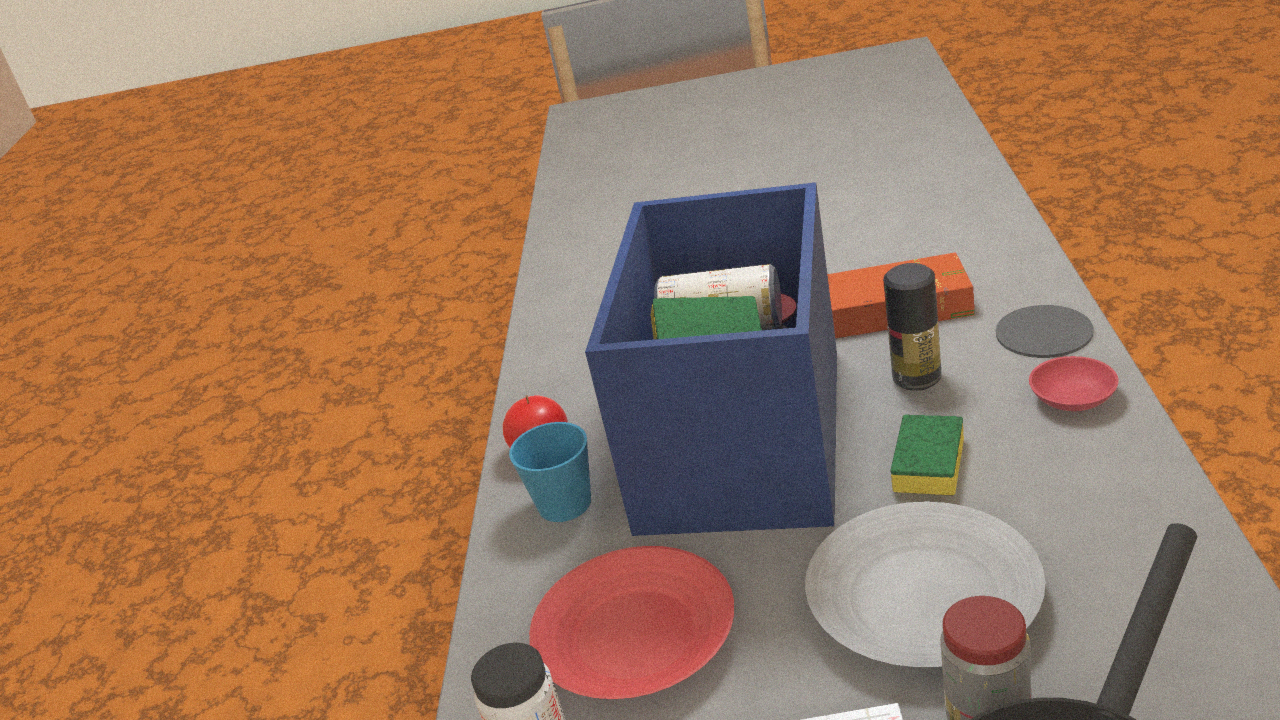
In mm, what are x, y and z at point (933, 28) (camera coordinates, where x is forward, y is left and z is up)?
(4264, -1041, 1175)

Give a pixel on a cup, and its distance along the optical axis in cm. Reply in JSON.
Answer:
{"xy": [558, 483], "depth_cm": 119.8}

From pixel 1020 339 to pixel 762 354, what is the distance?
0.431 m

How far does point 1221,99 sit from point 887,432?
262.6 centimetres

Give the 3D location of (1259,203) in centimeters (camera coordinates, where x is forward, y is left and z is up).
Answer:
(285.0, -146.8, 37.1)

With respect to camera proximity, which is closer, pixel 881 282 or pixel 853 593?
pixel 853 593

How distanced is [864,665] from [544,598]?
296mm

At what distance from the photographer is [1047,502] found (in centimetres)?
112.3

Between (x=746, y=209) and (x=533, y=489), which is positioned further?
(x=746, y=209)

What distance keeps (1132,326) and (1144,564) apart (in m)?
1.631

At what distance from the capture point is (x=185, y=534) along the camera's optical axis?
255.1 centimetres

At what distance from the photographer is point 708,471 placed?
1136 mm

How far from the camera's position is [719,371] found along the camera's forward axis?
1.070 meters

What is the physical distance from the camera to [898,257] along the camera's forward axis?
5.106ft

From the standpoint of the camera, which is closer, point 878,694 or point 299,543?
point 878,694

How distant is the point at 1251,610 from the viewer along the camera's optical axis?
97.3cm

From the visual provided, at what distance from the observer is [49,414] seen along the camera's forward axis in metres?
3.111

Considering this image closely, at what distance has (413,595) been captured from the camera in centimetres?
224.9

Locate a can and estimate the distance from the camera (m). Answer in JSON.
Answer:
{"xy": [913, 326], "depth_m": 1.259}
